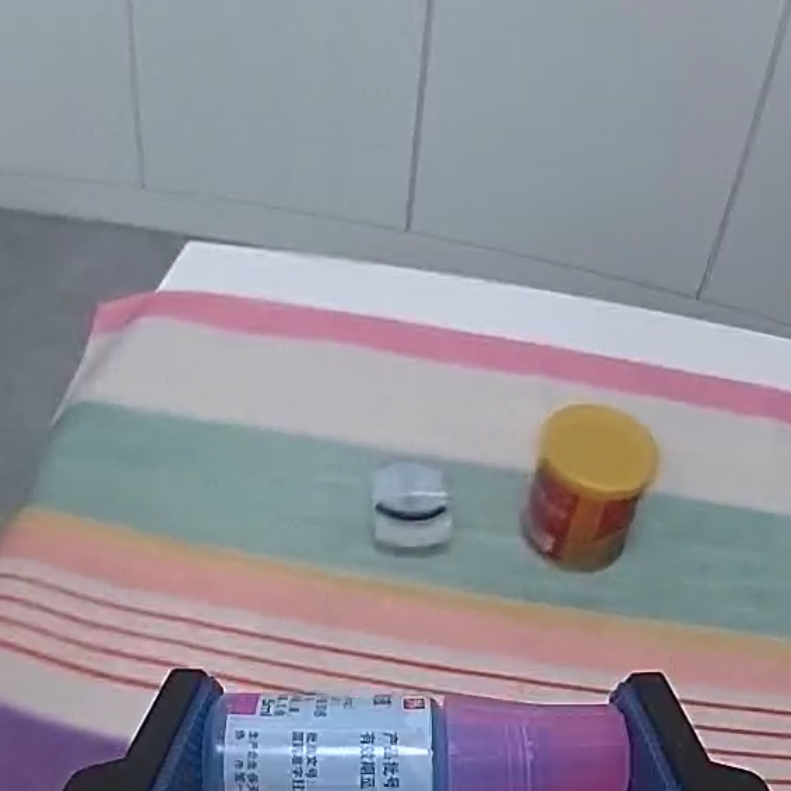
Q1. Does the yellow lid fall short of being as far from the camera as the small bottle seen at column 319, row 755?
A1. no

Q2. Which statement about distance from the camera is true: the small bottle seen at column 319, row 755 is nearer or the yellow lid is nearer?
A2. the small bottle is nearer

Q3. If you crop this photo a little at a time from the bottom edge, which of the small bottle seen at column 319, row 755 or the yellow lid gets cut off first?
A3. the small bottle

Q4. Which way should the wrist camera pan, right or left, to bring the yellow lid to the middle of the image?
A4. right

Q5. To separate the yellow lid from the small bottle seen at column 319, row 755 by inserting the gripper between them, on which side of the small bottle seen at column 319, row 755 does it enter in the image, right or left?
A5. right

